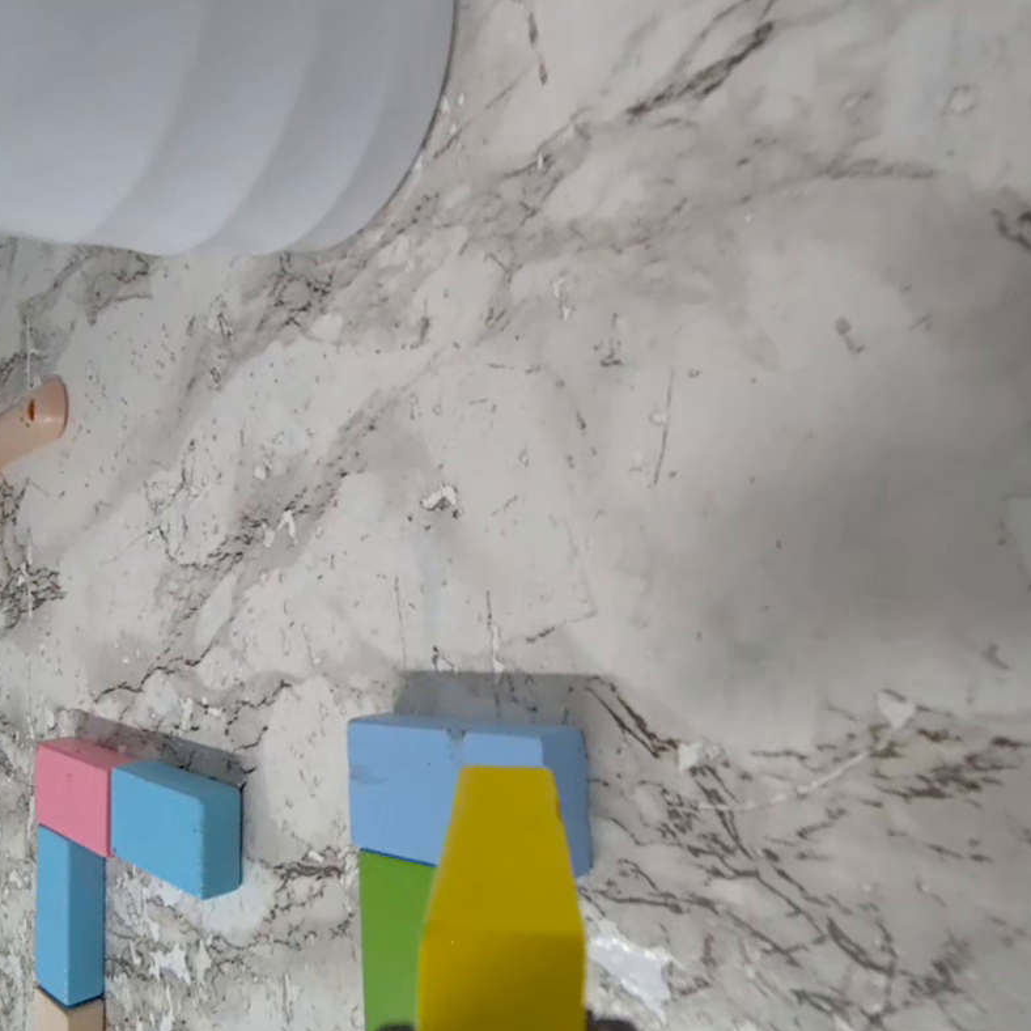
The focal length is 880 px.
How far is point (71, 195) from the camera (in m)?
0.169
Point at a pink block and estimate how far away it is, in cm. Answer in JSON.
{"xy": [75, 767], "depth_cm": 31.1}
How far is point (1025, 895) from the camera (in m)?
0.131
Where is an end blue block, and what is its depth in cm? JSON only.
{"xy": [67, 865], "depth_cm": 32.1}
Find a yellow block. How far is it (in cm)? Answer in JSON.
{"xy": [503, 947], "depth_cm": 8.3}
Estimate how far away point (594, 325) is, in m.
0.182
